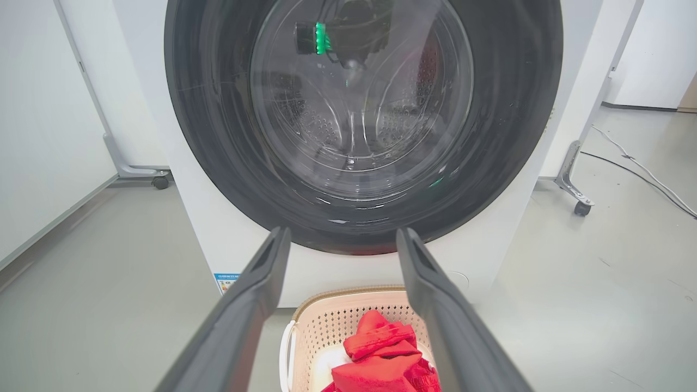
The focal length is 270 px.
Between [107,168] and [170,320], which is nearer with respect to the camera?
[170,320]

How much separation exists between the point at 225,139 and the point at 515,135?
38.9 cm

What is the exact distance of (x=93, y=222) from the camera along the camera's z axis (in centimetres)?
79.3

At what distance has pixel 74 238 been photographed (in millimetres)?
730

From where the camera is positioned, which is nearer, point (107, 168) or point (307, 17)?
point (307, 17)

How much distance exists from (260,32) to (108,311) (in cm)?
65.6

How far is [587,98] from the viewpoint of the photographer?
937mm

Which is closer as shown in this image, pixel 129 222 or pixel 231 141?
pixel 231 141

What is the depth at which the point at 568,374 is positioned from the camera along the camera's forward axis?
0.488 metres

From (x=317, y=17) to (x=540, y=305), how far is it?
75.0cm

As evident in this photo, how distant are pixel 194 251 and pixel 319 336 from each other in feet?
1.421

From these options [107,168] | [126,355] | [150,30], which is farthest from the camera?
[107,168]

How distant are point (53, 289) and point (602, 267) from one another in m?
1.420

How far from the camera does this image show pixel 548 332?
558 mm

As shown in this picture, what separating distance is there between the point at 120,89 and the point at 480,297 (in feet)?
3.979

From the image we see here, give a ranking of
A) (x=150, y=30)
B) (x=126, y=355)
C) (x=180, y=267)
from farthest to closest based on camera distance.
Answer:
(x=180, y=267)
(x=126, y=355)
(x=150, y=30)

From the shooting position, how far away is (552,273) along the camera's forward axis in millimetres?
706

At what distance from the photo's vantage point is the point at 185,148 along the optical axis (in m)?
0.402

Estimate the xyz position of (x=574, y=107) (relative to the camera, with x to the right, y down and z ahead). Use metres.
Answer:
(0.823, -0.303, 0.944)

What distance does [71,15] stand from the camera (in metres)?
0.718

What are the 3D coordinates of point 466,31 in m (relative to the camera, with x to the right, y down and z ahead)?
(0.138, -0.186, 0.307)

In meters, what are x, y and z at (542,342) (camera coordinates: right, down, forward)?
(0.403, 0.316, 0.540)

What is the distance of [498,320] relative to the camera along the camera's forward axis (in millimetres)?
577
